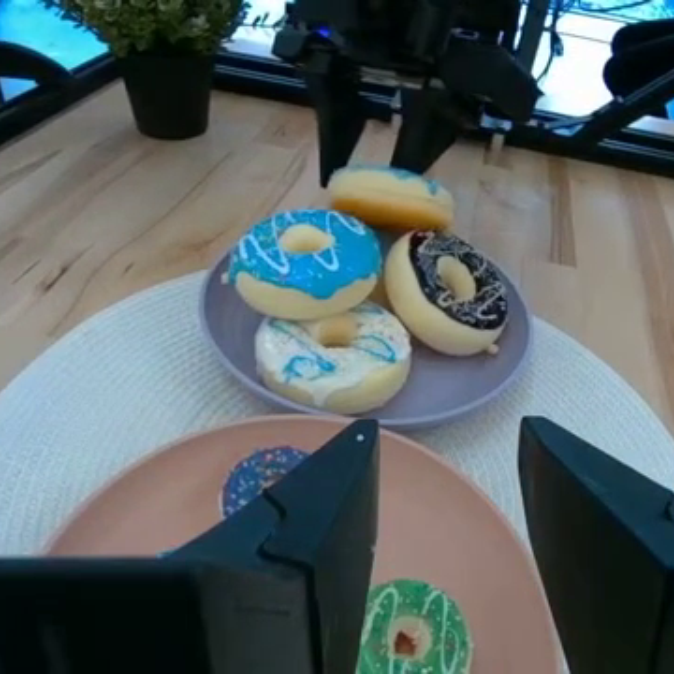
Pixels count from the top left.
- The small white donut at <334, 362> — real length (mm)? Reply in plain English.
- Estimated 79 millimeters.
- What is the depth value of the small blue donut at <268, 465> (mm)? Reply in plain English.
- It's 274 millimeters away.
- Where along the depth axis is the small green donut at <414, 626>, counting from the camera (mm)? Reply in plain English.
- Roughly 228 millimeters.
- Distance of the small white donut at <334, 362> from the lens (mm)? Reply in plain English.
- Estimated at 309 millimeters.
